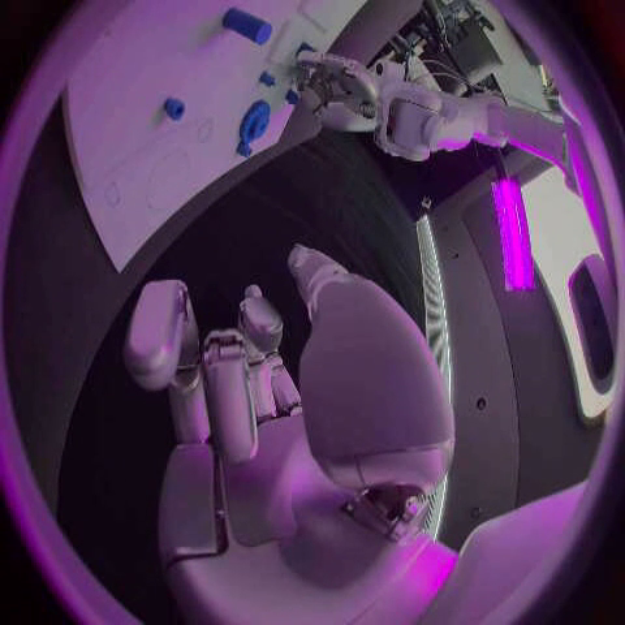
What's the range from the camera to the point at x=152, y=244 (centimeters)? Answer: 19.0 cm
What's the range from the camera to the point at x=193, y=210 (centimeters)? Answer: 24.9 cm
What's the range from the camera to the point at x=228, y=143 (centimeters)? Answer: 19.6 cm
